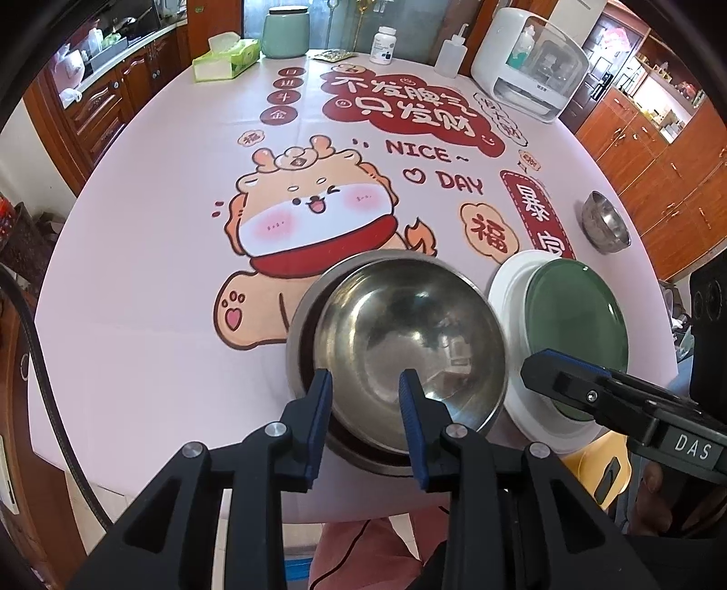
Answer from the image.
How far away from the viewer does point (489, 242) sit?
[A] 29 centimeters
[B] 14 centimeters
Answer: [A]
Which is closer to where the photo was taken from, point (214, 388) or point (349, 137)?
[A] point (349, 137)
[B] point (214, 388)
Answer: [B]
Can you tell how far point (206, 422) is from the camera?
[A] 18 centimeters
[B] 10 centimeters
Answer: [A]
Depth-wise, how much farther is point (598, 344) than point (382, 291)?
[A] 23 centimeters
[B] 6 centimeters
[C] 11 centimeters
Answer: [B]
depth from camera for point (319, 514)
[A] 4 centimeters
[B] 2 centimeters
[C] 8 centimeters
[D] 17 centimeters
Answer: [D]
